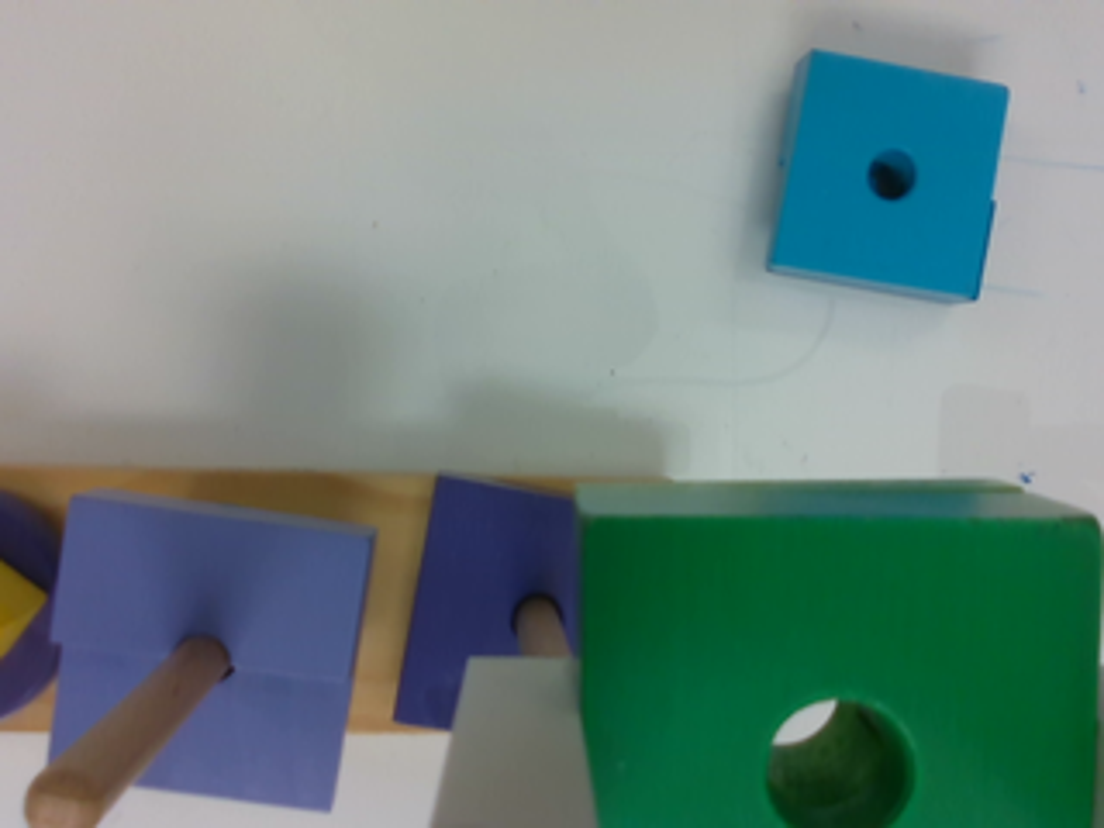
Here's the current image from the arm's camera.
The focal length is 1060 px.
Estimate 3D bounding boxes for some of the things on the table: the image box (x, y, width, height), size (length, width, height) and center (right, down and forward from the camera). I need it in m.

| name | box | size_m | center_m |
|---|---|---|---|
| blue block | [769, 52, 238, 252] | [0.073, 0.071, 0.026] | [0.111, -0.078, 0.362] |

